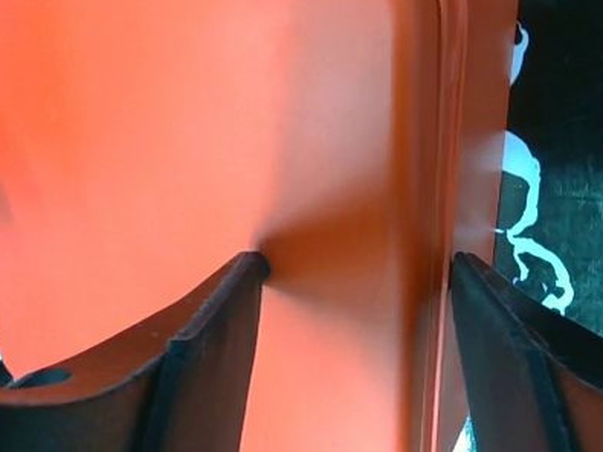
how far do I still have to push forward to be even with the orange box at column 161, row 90 2.9 centimeters
